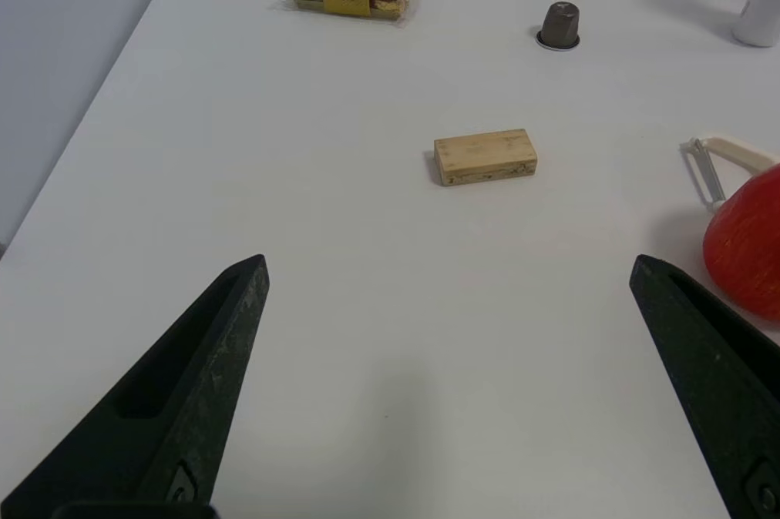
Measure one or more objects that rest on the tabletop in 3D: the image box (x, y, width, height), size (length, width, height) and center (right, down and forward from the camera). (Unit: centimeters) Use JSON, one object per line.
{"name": "wooden block", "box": [434, 129, 103, 57], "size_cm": [6.0, 2.9, 1.6], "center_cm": [5.9, -6.1, 31.5]}

